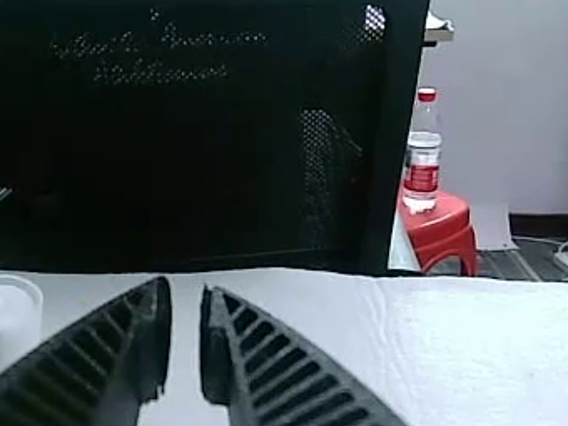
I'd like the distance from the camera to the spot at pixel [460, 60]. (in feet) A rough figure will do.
8ft

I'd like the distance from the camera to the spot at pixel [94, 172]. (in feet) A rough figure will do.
2ft

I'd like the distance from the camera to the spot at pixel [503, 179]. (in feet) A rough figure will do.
8ft

